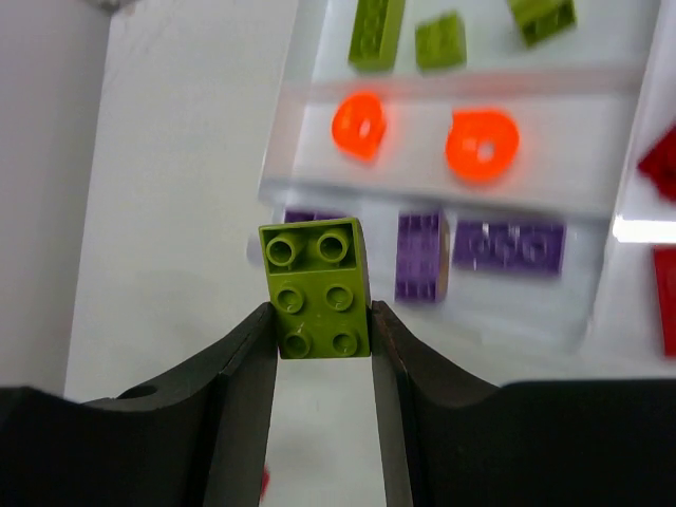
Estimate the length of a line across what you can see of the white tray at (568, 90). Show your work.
True size ≈ 26.3 cm
Opposite edges: (277, 106), (619, 180)
Size in pixels = √((619 − 277)² + (180 − 106)²) = 350 px
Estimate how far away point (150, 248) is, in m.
0.511
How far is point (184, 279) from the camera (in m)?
0.467
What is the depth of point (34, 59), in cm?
61.6
